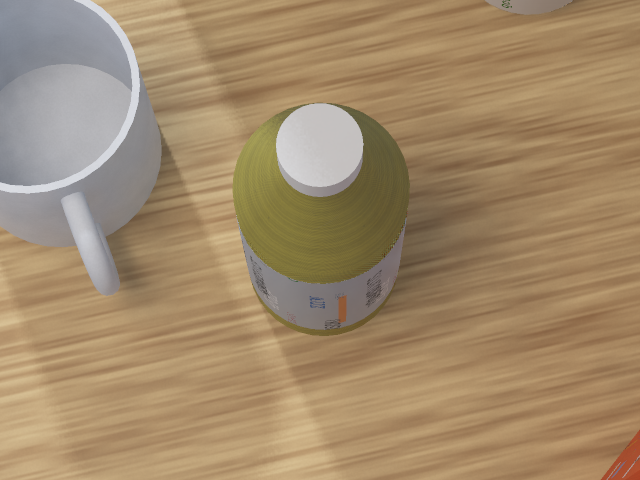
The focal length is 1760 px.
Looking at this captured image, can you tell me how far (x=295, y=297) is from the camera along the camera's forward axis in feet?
2.288

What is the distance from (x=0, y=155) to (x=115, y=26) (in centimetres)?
10.9

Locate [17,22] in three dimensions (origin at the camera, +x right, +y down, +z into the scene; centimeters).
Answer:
(-12.7, -9.1, 73.9)

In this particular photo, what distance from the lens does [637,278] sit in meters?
0.773

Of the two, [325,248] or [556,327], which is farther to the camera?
[556,327]

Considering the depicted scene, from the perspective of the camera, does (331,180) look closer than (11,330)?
Yes

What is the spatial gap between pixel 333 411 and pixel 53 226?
5.66 inches

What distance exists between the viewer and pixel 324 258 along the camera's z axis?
0.642 metres

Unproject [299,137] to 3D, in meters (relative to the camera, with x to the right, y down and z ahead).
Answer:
(-0.007, -0.035, 0.605)

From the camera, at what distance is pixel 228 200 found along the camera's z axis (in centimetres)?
78.3

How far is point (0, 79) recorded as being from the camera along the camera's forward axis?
783mm

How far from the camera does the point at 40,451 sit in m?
0.757

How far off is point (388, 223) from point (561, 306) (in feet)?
0.500

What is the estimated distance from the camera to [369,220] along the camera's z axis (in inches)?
25.10

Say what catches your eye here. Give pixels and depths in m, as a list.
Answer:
- bottle (322, 216): 0.627 m

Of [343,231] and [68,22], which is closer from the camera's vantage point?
[343,231]

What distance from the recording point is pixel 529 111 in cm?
79.2

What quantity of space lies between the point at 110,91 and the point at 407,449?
0.683 ft
